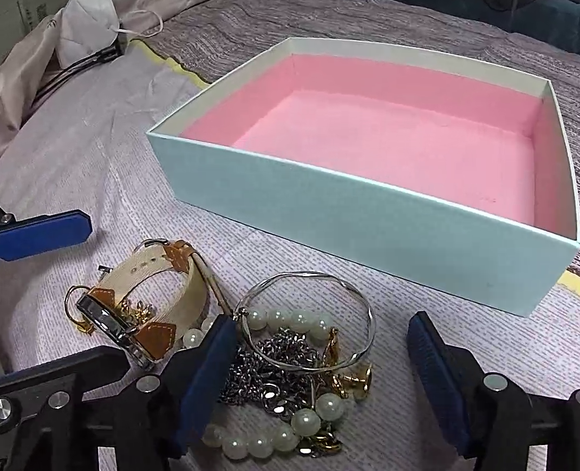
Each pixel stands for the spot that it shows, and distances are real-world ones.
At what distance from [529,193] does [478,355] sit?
0.349ft

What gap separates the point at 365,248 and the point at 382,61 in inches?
6.03

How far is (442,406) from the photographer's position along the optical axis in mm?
74

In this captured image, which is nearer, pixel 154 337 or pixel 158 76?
pixel 154 337

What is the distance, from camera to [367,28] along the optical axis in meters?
0.35

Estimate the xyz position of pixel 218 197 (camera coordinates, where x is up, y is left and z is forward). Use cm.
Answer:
(1.9, 3.6, 16.4)

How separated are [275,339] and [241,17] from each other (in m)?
0.47

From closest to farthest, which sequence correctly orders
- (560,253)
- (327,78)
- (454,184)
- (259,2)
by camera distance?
(560,253)
(454,184)
(327,78)
(259,2)

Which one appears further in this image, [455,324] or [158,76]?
[158,76]

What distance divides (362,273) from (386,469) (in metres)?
0.08

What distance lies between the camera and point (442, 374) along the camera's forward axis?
0.257 ft

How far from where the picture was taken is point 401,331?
11.9cm

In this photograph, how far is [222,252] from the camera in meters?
0.16

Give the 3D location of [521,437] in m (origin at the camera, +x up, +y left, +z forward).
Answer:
(-0.044, -0.048, 0.048)

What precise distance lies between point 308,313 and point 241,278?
37 millimetres

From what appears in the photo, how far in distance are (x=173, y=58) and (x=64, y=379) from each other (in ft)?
1.16

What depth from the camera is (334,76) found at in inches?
9.26

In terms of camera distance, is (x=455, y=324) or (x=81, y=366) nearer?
(x=81, y=366)

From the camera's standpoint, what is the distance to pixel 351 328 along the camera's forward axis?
0.408 ft

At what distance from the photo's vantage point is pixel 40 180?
0.23 m

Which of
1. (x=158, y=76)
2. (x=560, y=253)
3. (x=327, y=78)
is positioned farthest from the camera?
(x=158, y=76)

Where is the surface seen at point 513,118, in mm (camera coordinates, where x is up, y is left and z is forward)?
(81, -150, 179)

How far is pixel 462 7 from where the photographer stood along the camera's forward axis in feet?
2.21
